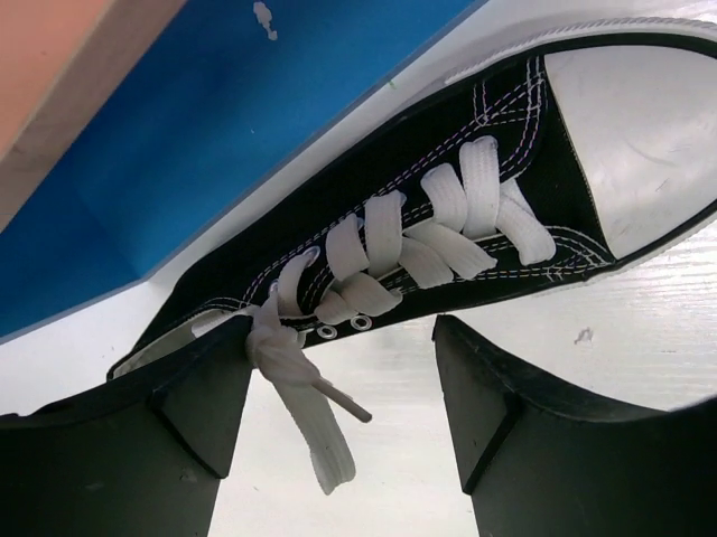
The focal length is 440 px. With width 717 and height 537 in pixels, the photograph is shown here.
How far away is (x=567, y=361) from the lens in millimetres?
194

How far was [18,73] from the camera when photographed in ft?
0.215

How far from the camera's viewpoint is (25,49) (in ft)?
0.207

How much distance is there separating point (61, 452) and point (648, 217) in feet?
0.492

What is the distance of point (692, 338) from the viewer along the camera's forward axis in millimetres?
174

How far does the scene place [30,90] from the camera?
0.220 ft

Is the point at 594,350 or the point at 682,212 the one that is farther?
the point at 594,350

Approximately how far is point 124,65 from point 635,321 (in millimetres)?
194

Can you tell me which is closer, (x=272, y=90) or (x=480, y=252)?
(x=480, y=252)

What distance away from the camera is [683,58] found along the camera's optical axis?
12.0 centimetres

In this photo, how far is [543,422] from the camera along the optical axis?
2.46 inches

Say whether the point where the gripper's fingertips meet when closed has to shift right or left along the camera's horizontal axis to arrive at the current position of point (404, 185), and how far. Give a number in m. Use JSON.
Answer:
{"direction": "right", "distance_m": 0.020}

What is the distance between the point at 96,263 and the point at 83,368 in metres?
0.126

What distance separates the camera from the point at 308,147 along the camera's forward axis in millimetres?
203

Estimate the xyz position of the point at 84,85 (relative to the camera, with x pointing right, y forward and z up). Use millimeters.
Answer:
(-45, 70, 30)

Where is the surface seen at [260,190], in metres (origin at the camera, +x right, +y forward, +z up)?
(-0.051, 0.220, 0.042)

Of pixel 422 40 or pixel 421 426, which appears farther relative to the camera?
pixel 421 426

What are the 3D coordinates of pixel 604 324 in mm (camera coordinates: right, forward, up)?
(102, 184, -21)

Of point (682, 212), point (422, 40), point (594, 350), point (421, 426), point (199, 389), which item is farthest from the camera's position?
point (421, 426)

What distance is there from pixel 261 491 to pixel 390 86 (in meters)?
0.259

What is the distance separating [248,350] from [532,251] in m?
0.094

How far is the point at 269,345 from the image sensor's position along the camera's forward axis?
0.441 ft

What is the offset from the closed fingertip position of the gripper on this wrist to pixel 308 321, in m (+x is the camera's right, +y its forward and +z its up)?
(-0.012, -0.005, 0.001)

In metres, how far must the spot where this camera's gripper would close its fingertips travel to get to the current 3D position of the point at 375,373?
0.089

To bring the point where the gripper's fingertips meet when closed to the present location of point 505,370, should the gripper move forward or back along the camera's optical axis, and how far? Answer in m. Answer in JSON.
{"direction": "back", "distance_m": 0.057}

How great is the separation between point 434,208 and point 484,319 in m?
0.088

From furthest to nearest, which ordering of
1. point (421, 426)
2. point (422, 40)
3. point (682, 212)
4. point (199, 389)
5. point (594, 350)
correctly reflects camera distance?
1. point (421, 426)
2. point (594, 350)
3. point (422, 40)
4. point (682, 212)
5. point (199, 389)
